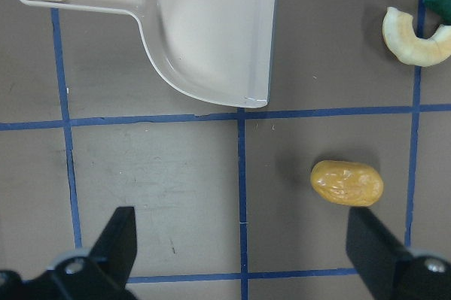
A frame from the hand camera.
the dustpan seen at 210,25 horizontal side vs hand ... left
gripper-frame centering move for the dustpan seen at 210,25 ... left by 0.026 m; up by 0.118 m
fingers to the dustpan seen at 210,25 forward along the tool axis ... 0.325 m
